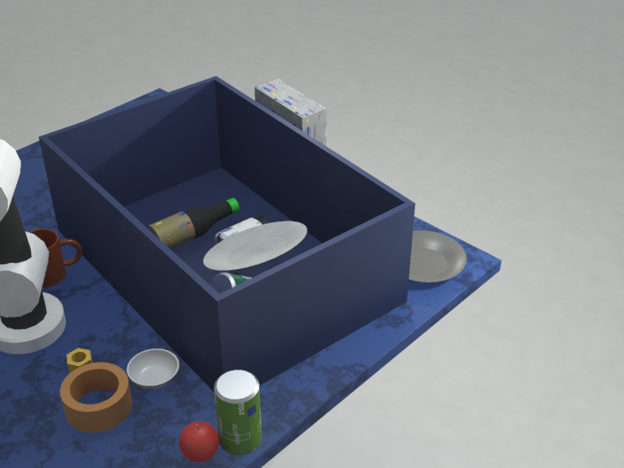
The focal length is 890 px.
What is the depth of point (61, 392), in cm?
138.5
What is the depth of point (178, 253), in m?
1.738
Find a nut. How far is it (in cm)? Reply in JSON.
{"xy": [78, 356], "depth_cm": 150.2}
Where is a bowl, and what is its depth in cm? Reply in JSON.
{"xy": [153, 368], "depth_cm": 148.8}
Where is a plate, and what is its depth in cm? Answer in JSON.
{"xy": [435, 257], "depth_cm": 172.7}
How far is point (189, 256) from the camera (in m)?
1.732
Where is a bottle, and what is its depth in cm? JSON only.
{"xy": [191, 223], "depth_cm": 173.5}
